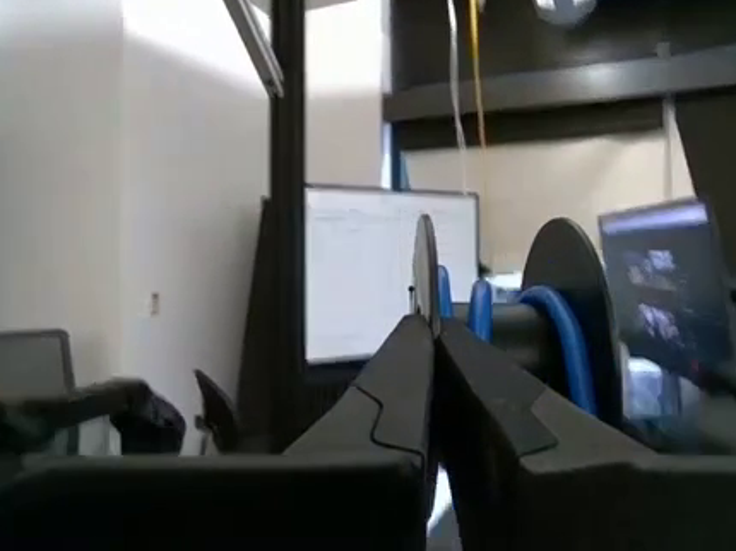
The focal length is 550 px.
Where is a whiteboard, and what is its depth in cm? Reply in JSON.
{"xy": [360, 219], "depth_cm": 307.0}
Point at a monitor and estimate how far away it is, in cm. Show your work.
Location: (661, 243)
Opposite edges: (653, 205), (683, 375)
Size in pixels = sqrt((683 - 653)**2 + (375 - 205)**2) = 173 px
Physical size ~ 32.2 cm
Depth = focal length * physical size / size in pixels = 550 * 32.2 / 173 = 102.4 cm
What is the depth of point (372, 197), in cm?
311.4
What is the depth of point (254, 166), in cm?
337.5
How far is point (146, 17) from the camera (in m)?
2.813
